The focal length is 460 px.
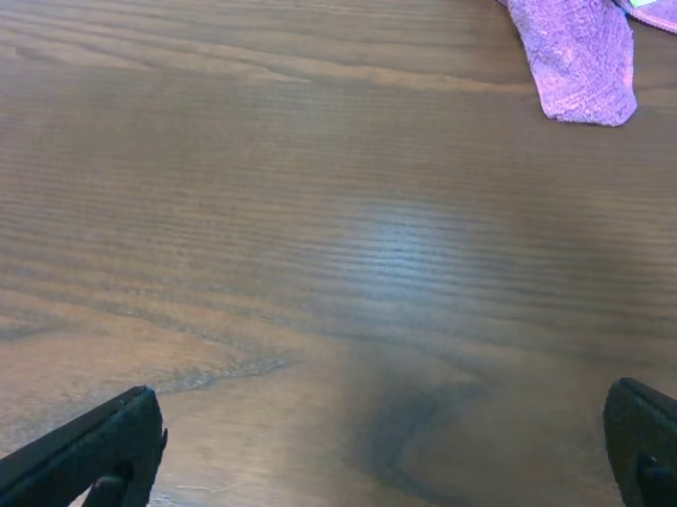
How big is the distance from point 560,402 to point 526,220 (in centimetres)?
9.3

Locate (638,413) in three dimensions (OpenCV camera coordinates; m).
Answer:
(0.052, 0.028, 0.075)

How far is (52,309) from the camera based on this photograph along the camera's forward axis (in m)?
0.224

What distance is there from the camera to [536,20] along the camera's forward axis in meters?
0.261

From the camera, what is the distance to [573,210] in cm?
23.2

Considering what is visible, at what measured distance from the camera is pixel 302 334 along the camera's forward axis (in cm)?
20.8

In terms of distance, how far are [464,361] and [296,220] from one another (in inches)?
4.31

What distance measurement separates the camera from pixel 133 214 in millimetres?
249

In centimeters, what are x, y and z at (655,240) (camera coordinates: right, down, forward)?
(16.1, -0.7, 22.0)

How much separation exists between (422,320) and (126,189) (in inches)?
6.91

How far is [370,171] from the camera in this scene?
0.255 metres

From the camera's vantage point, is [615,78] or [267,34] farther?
[267,34]

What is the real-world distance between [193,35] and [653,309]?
1.083ft

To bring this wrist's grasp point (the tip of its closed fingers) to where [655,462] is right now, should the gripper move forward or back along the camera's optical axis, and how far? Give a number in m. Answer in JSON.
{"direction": "back", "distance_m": 0.025}

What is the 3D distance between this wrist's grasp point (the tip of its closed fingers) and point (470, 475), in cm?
10.4

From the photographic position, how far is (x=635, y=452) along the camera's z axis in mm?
75

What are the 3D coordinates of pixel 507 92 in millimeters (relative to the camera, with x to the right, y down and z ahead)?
(106, -102, 280)

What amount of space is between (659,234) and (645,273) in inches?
1.06

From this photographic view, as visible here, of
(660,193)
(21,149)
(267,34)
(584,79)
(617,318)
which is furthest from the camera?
(267,34)

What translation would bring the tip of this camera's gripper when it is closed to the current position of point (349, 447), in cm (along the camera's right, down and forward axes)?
(-0.2, 4.3, 8.8)

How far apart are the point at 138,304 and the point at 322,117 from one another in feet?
0.483

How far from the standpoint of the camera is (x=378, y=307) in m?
0.212

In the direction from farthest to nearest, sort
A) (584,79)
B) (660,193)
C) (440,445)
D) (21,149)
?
(21,149) > (584,79) > (660,193) > (440,445)

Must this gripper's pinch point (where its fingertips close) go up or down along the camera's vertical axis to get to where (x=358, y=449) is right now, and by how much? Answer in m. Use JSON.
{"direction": "down", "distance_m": 0.044}

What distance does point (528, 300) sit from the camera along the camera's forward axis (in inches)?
8.20

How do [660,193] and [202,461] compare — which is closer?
[202,461]

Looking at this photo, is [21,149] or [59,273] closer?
[59,273]
